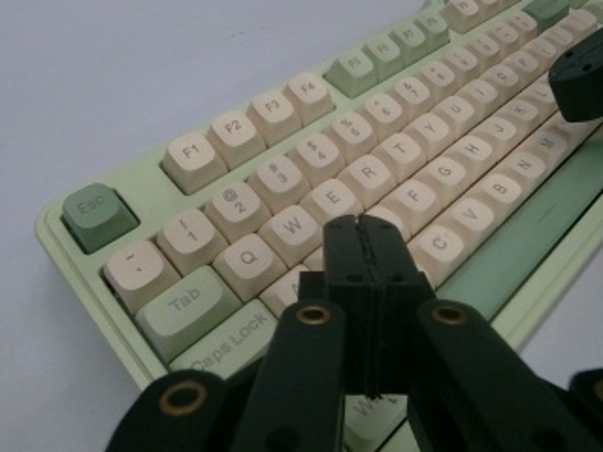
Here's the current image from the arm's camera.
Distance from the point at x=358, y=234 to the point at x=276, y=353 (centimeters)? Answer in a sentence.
The estimated distance from the point at x=358, y=234 to the point at x=276, y=353 is 4.1 cm.

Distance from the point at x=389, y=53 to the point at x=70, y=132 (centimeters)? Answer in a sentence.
The estimated distance from the point at x=389, y=53 to the point at x=70, y=132 is 16.2 cm.

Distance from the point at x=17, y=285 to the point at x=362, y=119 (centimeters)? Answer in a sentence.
The estimated distance from the point at x=17, y=285 to the point at x=362, y=119 is 15.0 cm.

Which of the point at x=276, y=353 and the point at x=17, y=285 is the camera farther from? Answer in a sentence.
Of the point at x=276, y=353 and the point at x=17, y=285, the more distant from the viewpoint is the point at x=17, y=285.

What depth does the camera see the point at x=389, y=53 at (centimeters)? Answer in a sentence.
The camera is separated from the point at x=389, y=53 by 19.0 cm.

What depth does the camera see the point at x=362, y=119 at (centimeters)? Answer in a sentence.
From the viewpoint of this photo, the point at x=362, y=119 is 16.6 cm away.

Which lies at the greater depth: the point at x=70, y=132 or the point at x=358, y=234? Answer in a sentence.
Between the point at x=70, y=132 and the point at x=358, y=234, the object deeper in the scene is the point at x=70, y=132.

